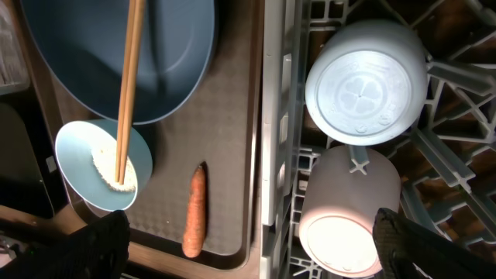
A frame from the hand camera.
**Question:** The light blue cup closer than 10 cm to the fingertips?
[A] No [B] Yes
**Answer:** A

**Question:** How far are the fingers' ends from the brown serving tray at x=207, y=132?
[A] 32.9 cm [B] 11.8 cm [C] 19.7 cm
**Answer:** C

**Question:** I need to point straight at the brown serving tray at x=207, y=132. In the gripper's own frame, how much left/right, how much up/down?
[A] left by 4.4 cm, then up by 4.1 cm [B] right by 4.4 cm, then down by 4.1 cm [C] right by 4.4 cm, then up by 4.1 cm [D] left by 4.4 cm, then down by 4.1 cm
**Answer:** D

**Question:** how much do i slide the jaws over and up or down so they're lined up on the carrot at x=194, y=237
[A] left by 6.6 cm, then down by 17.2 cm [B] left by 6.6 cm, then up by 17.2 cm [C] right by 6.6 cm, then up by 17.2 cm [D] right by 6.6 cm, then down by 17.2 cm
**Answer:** A

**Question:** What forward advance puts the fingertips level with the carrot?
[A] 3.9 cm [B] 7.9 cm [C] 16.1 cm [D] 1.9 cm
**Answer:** C

